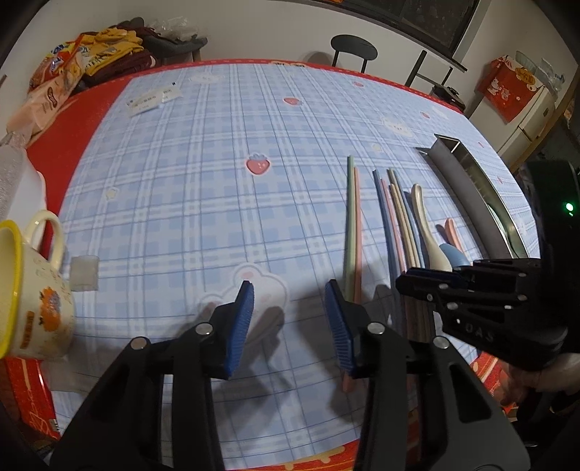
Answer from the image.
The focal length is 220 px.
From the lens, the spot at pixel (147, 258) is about 0.15 m away.
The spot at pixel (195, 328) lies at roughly 0.07 m from the camera.
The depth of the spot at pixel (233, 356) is 0.07 m.
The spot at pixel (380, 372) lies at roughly 0.05 m from the camera.
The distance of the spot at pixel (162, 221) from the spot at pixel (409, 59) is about 1.68 m.
